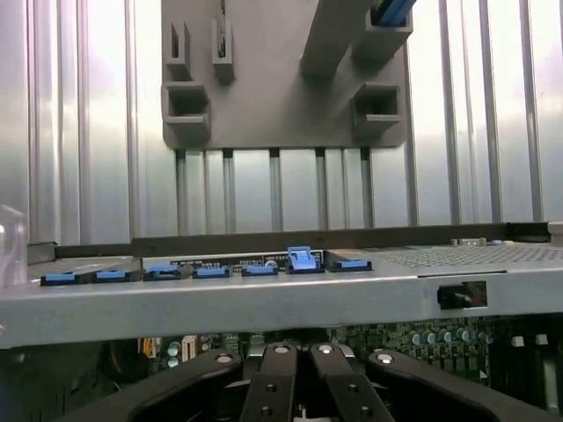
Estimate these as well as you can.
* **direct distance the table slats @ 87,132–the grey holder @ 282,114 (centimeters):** 16
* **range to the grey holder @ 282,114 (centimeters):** 29
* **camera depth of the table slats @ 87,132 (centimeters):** 29
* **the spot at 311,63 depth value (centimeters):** 28
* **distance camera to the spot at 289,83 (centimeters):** 29
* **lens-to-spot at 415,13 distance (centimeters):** 31
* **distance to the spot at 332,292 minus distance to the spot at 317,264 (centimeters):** -3
